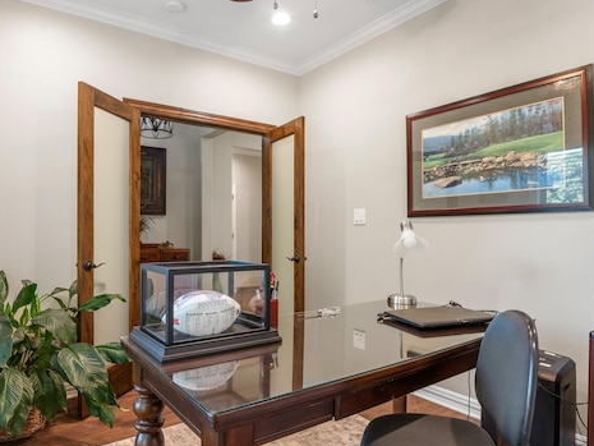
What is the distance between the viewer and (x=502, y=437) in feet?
3.67

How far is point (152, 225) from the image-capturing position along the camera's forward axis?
5337mm

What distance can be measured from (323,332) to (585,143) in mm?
1699

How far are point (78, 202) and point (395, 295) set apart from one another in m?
1.94

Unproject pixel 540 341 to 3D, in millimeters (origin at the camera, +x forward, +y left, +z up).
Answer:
(2342, -1354, -667)

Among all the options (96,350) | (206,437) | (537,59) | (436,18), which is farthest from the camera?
(436,18)

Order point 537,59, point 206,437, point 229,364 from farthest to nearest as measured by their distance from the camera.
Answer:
point 537,59 > point 229,364 > point 206,437

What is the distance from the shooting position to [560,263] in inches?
88.7

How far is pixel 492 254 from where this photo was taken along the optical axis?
255cm

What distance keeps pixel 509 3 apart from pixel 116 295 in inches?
116

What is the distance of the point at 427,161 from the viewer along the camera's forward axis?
2876 mm

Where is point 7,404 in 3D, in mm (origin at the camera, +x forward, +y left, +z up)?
(1608, 1265, -791)

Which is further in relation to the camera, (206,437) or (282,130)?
(282,130)

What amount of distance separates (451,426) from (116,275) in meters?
2.29

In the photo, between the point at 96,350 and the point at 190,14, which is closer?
the point at 96,350

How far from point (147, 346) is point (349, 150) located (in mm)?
2630

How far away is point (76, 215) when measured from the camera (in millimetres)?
2703

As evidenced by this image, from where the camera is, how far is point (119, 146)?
2761mm

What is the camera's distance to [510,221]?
247 cm

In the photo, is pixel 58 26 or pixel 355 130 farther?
pixel 355 130

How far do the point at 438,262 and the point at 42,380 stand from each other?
2.48 m

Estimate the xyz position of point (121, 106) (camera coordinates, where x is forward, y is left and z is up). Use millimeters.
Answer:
(2765, 1255, 830)

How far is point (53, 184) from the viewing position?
263cm
